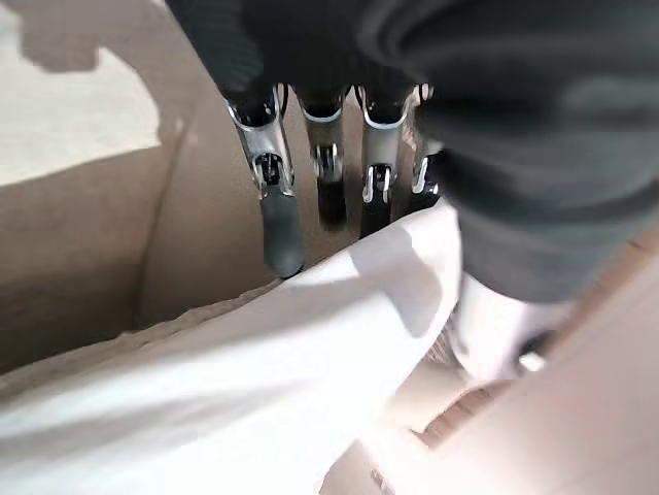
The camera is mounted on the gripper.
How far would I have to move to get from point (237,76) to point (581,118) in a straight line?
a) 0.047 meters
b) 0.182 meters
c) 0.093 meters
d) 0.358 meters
c
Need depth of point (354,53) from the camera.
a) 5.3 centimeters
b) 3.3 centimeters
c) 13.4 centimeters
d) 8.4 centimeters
d
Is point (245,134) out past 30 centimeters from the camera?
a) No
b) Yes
a
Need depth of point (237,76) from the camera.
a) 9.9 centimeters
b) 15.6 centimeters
a
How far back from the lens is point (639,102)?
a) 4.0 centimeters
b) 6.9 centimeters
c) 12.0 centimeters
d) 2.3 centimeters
b
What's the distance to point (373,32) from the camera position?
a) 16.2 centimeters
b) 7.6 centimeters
b
